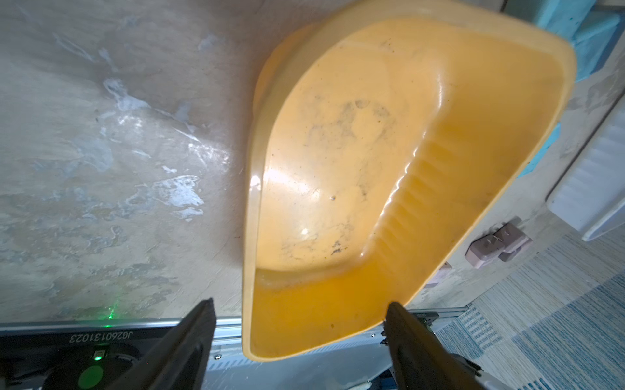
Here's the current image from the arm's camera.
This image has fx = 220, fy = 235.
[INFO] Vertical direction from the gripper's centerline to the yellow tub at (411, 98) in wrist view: up
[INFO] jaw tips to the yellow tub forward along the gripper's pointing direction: 3.9 in
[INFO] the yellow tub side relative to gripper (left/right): right
